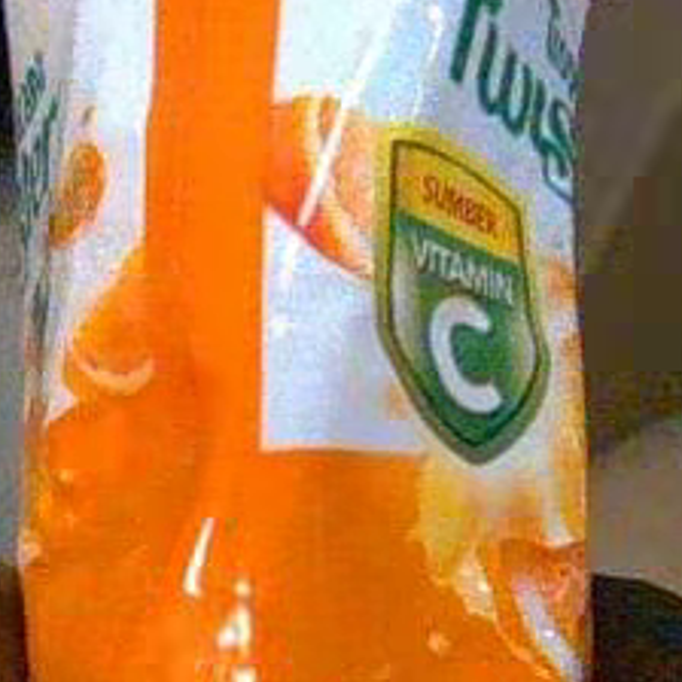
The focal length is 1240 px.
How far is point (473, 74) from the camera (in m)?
0.089
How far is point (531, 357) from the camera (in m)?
0.089
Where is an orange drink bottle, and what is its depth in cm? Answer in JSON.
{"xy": [302, 397], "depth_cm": 8.1}
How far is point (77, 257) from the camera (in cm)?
8.9
